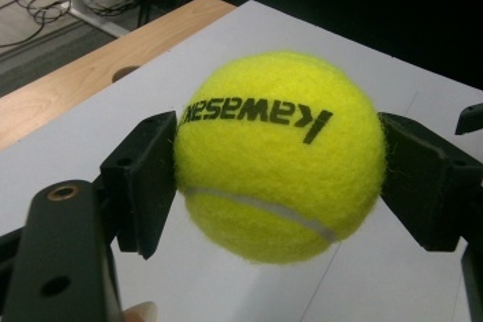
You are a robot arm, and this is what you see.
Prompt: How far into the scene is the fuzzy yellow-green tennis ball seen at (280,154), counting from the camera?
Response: Roughly 7.8 cm from the viewpoint.

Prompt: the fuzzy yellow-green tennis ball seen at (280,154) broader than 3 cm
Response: yes

